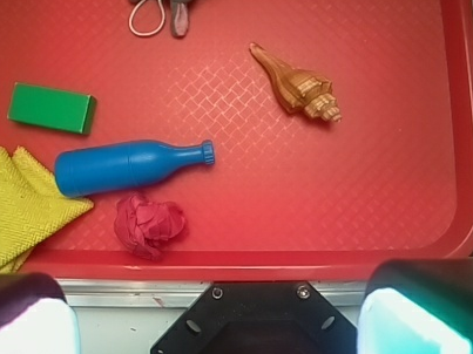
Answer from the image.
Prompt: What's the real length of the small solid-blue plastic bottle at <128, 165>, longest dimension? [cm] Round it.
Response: 12 centimetres

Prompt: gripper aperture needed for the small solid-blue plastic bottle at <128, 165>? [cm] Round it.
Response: 4 centimetres

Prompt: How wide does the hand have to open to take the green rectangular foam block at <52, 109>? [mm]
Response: 34 millimetres

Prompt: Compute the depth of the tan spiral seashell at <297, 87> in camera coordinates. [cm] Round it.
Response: 30 centimetres

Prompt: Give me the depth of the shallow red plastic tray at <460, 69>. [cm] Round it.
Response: 31 centimetres

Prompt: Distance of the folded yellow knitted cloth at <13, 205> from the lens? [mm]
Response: 296 millimetres

